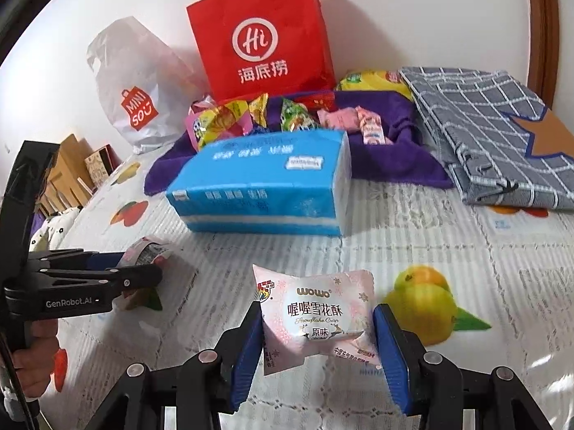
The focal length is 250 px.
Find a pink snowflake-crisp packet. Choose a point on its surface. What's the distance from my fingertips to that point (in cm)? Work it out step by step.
Where the fingertips would meet: at (322, 313), depth ~ 12.9 cm
Pink snowflake-crisp packet: at (311, 315), depth ~ 10.0 cm
Ahead = object depth - fingertip depth = 10.0 - 12.9 = -2.9 cm
Right of the fingertips ~ -0.5 cm
Down from the fingertips ~ -0.8 cm
Straight-line distance = sqrt(ahead**2 + right**2 + down**2) = sqrt((-2.9)**2 + (-0.5)**2 + (-0.8)**2) = 3.0 cm
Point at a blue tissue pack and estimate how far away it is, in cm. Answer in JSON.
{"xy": [284, 182], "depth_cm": 17.0}
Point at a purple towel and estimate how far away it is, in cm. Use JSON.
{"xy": [403, 161], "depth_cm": 22.6}
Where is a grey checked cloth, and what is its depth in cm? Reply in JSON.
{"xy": [465, 107], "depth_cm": 29.7}
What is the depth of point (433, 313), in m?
0.15
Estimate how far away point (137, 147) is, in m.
0.45
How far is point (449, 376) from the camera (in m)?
0.06
